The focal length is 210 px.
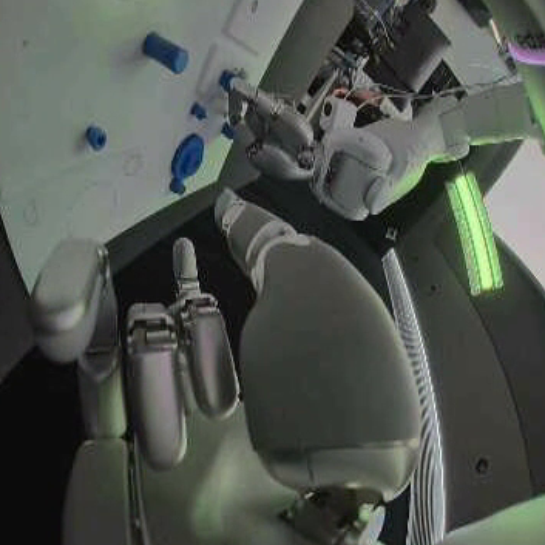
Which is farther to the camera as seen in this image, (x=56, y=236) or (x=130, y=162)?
(x=130, y=162)

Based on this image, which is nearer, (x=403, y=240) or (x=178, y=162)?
(x=178, y=162)

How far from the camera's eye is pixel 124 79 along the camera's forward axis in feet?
0.34

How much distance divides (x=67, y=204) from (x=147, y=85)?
0.361ft

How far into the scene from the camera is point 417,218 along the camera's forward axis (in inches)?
102.43

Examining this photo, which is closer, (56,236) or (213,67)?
(56,236)

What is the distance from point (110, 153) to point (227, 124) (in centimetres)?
22.0

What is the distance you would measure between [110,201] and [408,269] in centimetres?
298.4

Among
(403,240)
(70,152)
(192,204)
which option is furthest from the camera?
(403,240)

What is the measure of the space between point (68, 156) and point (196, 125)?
18.5 centimetres

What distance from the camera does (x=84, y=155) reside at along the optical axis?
109 mm

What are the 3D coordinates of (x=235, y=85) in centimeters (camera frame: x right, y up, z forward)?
(-4.0, 19.0, 22.0)

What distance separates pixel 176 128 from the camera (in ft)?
0.70

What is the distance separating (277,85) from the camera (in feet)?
1.27

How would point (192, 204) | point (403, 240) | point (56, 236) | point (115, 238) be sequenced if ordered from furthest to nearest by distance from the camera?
point (403, 240) > point (192, 204) > point (115, 238) > point (56, 236)

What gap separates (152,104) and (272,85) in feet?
1.02

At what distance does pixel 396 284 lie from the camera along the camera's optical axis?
2.34 meters

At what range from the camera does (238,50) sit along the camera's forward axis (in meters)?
0.21

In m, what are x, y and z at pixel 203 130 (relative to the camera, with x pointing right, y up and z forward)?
(-0.098, 0.171, 0.271)

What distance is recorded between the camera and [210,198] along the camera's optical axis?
48.8cm

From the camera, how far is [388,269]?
8.600 ft

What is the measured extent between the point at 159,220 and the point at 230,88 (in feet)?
0.69

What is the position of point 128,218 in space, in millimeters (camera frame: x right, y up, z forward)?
(-188, 60, 228)
